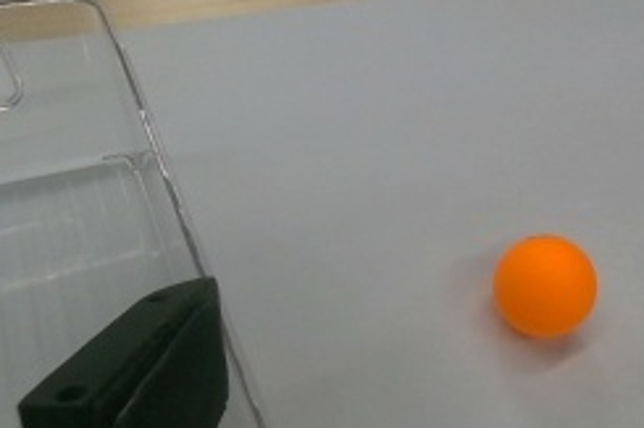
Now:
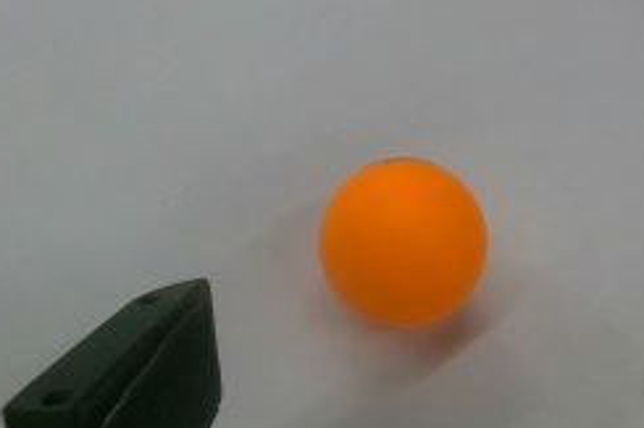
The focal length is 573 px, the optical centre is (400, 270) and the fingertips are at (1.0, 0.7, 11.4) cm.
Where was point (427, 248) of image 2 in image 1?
[563, 288]
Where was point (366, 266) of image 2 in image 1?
[521, 296]
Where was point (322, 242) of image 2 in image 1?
[495, 279]
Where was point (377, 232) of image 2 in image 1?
[534, 275]
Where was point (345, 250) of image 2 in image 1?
[509, 285]
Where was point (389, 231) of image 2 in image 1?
[541, 275]
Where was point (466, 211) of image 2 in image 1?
[585, 269]
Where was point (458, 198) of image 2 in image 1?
[581, 261]
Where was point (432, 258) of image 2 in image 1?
[566, 294]
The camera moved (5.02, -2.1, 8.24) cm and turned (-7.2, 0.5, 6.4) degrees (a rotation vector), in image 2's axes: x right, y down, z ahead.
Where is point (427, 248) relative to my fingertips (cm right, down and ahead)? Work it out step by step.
In image 1: (563, 288)
Lens distortion: small
Without the rotation = (563, 288) rotated by (7.2, -0.5, -6.4) degrees = (556, 198)
Disparity in x = 556 - 427 = 129 px
Pixels from centre = 556 - 400 = 156 px
Depth = (focal length · move right - pixels from centre · move ahead) / disparity = (573 · 5.02 - 156 · 8.24) / 129 = (2876.46 - 1285.44) / 129 = 1591.02 / 129 = 12.3 cm
Right of the camera = (x - centre x) · depth / focal length = (427 - 400) · 12.3 / 573 = 0.6 cm
Down from the camera = (y - centre y) · depth / focal length = (248 - 270) · 12.3 / 573 = -0.5 cm
From the fingertips = (right, down, depth) - fingertips = (0.6, -0.5, 12.3) - (1.0, 0.7, 11.4) = (-0.4, -1.2, 0.9) cm
If I closed now, would that point be between the fingertips? maybe
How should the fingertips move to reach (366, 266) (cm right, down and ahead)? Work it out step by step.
In image 1: (521, 296)
Lens distortion: small
Without the rotation = (521, 296) rotated by (7.2, -0.5, -6.4) degrees = (514, 211)
Disparity in x = 514 - 366 = 148 px
Pixels from centre = 514 - 400 = 114 px
Depth = (focal length · move right - pixels from centre · move ahead) / disparity = (573 · 5.02 - 114 · 8.24) / 148 = (2876.46 - 939.36) / 148 = 1937.1 / 148 = 13.1 cm
Right of the camera = (x - centre x) · depth / focal length = (366 - 400) · 13.1 / 573 = -0.8 cm
Down from the camera = (y - centre y) · depth / focal length = (266 - 270) · 13.1 / 573 = -0.1 cm
From the fingertips = (right, down, depth) - fingertips = (-0.8, -0.1, 13.1) - (1.0, 0.7, 11.4) = (-1.8, -0.8, 1.7) cm
If I closed now, would that point be between the fingertips? no
